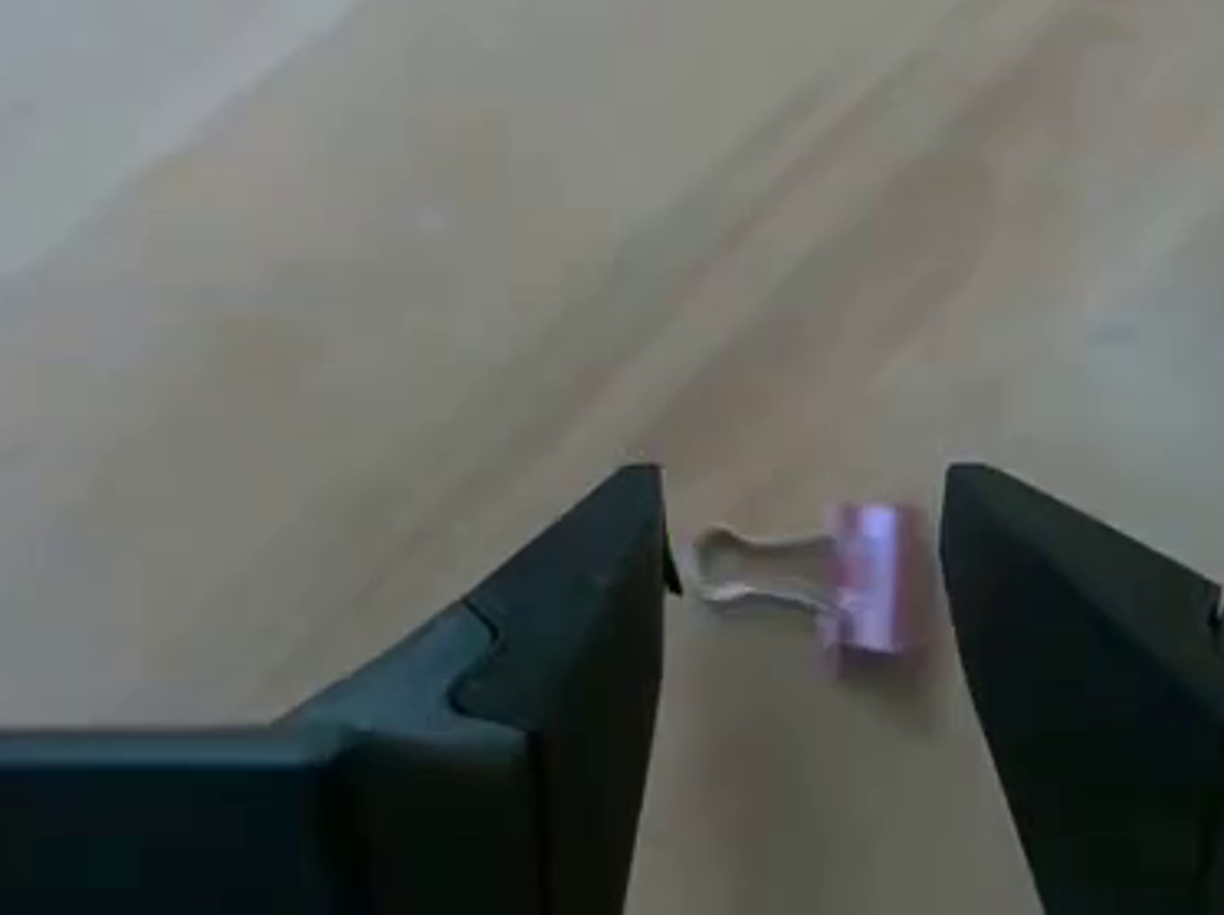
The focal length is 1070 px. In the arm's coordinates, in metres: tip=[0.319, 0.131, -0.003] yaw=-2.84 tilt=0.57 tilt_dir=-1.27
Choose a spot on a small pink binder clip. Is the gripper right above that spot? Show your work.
Small pink binder clip: pixel (861, 605)
Spot straight below the gripper: (816, 524)
Gap right in the picture ≈ 0.005 m
Gap up in the picture ≈ -0.009 m
Picture right, in the arm's axes = (cos(yaw), sin(yaw)) = (cos(-2.84), sin(-2.84)) = (-0.955, -0.297)
Picture up, in the arm's axes = (-sin(yaw), cos(yaw)) = (0.297, -0.955)
Move = gap right × picture right + gap up × picture up = 0.005 × (-0.955, -0.297) + (-0.009) × (0.297, -0.955) = (-0.007, 0.007) m
Target = tip + move = (0.319, 0.131) + (-0.007, 0.007) = (0.312, 0.138) m
Length of the move = √((-0.007)² + 0.007²) = 0.010 m
Lined up (within 0.02 m)? 0.010 < 0.02, so yes
